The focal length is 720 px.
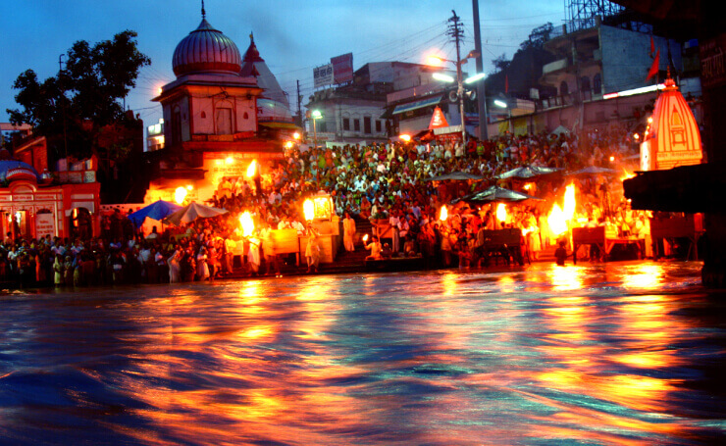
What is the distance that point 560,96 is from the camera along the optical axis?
4572 cm

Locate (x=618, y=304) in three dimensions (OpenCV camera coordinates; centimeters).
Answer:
(389, 124, 1101)

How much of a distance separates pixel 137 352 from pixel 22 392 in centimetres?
224

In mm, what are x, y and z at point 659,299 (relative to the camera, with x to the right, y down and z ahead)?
(4609, 1188, 11227)

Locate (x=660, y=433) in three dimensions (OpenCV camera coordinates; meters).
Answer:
(1.91, 1.35, 4.63)

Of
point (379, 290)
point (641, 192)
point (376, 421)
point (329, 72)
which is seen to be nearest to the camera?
point (376, 421)

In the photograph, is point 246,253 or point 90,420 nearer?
point 90,420

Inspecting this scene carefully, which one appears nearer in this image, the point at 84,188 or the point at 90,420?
the point at 90,420

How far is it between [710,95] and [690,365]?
23.2 ft

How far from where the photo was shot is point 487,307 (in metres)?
11.6

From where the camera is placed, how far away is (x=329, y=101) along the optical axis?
64125mm

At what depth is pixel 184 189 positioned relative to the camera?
36.3 meters

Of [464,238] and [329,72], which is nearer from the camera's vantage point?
[464,238]

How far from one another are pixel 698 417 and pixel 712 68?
8774 millimetres

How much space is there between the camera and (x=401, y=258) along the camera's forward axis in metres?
24.1

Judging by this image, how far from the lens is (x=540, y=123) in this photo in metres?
46.4

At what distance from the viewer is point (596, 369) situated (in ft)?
21.5

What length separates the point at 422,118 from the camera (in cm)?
5522

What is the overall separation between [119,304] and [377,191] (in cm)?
1485

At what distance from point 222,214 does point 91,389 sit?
21678 millimetres

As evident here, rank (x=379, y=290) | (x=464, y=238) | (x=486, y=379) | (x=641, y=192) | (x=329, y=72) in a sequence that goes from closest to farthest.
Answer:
(x=486, y=379)
(x=641, y=192)
(x=379, y=290)
(x=464, y=238)
(x=329, y=72)

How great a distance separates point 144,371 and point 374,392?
8.48ft

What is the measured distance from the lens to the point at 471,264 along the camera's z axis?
23.4 meters
